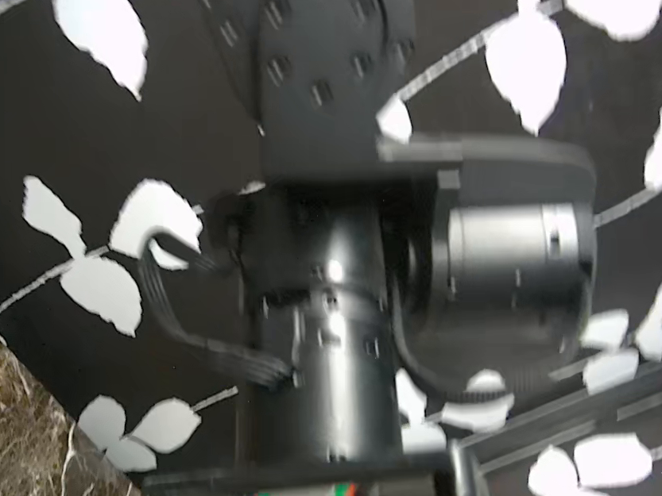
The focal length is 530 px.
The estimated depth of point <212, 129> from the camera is 0.545 meters.
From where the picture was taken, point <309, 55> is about 0.157 meters away.
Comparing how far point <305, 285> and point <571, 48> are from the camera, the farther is point <571, 48>.
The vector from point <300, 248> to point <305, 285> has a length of 0.013 meters.
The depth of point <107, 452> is 0.681 meters.
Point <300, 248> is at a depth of 0.180 meters.
